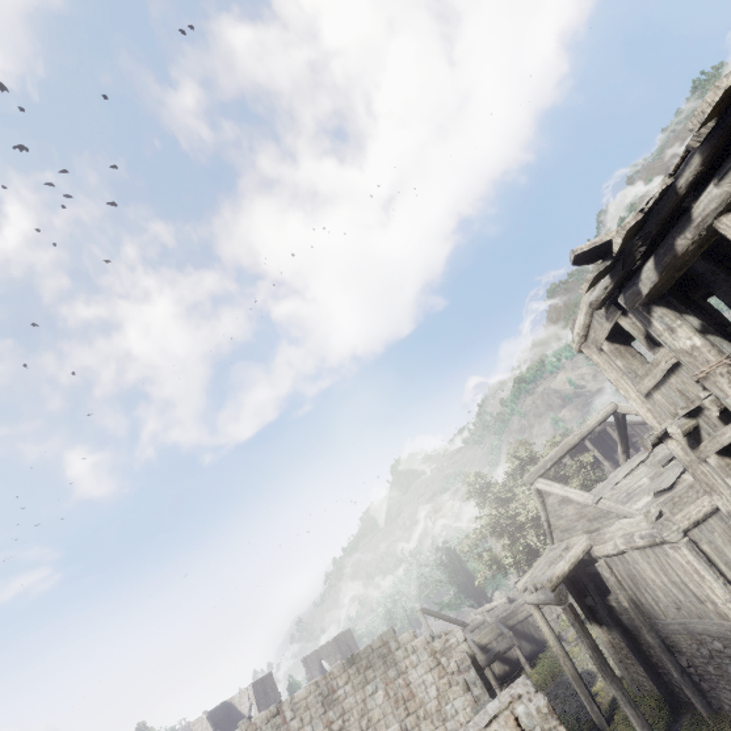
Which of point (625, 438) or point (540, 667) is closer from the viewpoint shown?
point (625, 438)

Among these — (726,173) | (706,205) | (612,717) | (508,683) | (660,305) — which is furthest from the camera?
(508,683)

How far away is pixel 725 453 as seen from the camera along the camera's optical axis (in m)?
7.82

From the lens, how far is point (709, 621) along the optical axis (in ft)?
36.4

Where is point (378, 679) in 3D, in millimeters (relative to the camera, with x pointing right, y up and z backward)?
(572, -13070, -17666)

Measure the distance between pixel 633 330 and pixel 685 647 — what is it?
11.2 metres

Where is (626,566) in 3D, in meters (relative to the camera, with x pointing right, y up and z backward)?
(8.58, -6.58, -13.82)

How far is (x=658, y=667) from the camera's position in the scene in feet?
48.8

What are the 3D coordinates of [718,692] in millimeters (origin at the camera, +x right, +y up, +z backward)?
(10282, -9494, -12291)

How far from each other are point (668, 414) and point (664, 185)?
4.80 m

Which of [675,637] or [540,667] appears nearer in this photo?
[675,637]

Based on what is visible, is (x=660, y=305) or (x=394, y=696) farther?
(x=394, y=696)

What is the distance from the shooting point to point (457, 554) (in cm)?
4709

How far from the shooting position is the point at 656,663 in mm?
14818

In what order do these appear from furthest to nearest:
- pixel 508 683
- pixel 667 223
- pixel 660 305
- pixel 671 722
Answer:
pixel 508 683 → pixel 671 722 → pixel 660 305 → pixel 667 223

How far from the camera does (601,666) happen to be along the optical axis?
1374 cm

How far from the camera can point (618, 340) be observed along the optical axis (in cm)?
908

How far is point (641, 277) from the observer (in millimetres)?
7277

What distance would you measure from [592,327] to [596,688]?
1988 centimetres

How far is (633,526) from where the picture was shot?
40.7 feet

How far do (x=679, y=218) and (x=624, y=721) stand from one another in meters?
18.9

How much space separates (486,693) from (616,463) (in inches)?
1063

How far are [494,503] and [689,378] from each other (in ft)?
71.7
